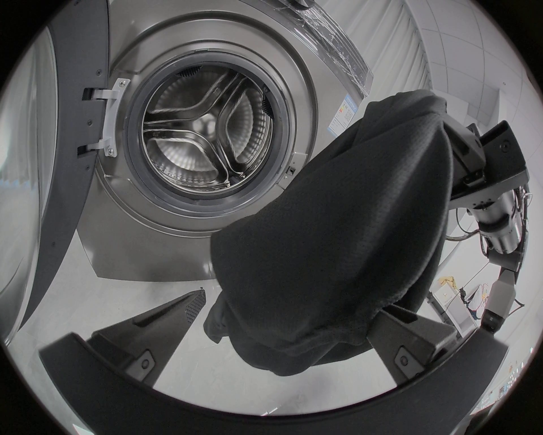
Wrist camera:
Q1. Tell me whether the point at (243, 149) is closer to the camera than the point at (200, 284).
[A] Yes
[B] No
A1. B

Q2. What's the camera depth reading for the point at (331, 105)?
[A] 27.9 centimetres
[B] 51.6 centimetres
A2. A

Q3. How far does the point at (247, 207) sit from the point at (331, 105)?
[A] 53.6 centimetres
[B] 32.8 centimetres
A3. B

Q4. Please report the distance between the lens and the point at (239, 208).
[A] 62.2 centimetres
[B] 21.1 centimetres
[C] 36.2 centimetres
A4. C

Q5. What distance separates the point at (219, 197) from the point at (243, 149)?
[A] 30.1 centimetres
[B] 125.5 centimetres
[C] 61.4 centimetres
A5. A

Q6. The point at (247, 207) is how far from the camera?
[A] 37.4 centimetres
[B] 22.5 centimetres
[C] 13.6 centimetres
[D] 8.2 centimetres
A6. A

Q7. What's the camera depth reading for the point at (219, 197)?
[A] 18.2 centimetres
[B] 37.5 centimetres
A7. B

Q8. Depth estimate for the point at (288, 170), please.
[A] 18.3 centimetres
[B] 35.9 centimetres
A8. B

